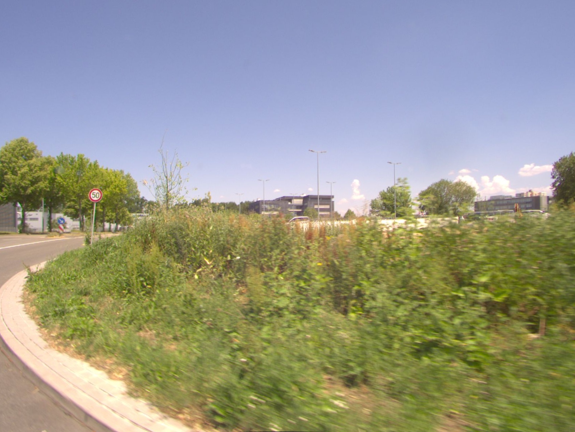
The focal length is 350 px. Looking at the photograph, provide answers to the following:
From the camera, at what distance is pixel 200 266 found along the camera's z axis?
27.8ft

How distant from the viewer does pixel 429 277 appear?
15.1ft

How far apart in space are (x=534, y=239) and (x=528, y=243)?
3.2 inches

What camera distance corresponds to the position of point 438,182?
7220 centimetres

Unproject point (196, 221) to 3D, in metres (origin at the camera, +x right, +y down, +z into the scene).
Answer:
(-2.31, 0.13, 8.86)

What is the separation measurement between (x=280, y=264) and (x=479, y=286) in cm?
334

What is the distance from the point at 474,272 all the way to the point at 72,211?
232 feet

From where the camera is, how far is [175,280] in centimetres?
580

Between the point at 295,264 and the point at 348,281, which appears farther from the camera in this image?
the point at 295,264

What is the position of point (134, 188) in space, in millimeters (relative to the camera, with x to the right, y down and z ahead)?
(-28384, -4930, 64747)

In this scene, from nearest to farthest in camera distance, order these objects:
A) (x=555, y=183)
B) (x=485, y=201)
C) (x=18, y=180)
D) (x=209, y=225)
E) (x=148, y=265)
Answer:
(x=148, y=265) → (x=209, y=225) → (x=18, y=180) → (x=555, y=183) → (x=485, y=201)

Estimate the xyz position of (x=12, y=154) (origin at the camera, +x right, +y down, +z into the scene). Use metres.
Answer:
(-29.31, -6.20, 36.86)

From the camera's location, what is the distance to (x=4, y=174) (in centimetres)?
3698

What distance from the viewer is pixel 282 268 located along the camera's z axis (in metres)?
7.01

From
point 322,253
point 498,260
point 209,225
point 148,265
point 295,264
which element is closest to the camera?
point 498,260

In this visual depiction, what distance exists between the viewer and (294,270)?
605 centimetres

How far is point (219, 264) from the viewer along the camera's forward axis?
748 cm

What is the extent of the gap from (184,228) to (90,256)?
3.28 meters

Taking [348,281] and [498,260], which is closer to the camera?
[498,260]

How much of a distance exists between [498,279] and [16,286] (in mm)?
9243

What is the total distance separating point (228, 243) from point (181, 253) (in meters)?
1.45

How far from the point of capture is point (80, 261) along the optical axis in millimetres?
10591

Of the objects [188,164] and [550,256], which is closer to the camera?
[550,256]
